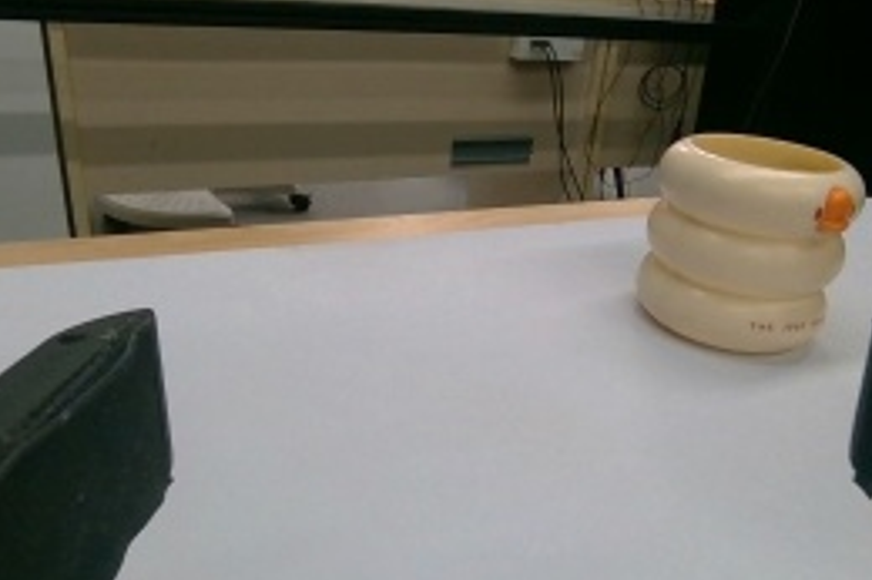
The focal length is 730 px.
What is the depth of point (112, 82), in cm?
133.2
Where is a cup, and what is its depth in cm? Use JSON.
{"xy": [756, 209], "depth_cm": 35.1}
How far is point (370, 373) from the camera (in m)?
0.344
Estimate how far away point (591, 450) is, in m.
0.303
